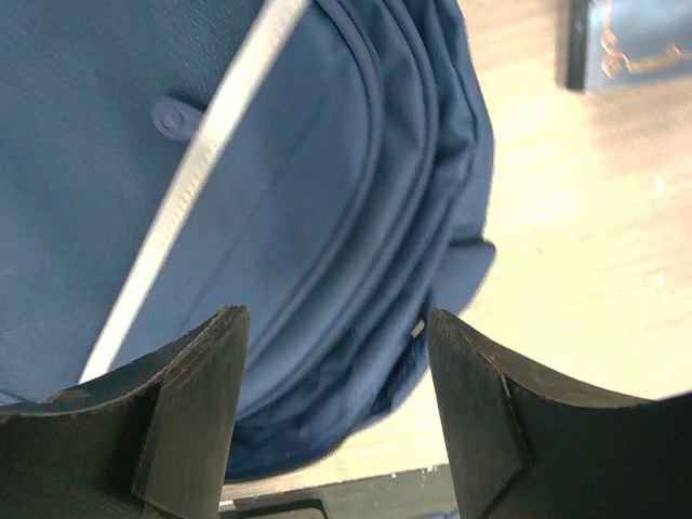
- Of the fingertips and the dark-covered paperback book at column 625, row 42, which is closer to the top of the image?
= the dark-covered paperback book at column 625, row 42
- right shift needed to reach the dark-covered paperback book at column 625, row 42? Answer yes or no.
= yes
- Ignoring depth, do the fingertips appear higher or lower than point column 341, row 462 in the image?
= higher
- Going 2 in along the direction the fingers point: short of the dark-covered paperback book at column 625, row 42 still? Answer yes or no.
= yes
